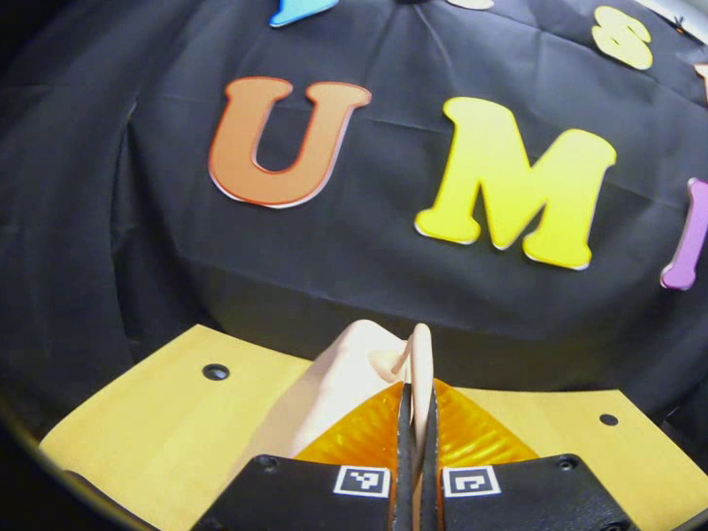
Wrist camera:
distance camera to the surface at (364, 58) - 15.1 inches
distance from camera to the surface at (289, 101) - 16.7 inches
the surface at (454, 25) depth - 13.2 inches
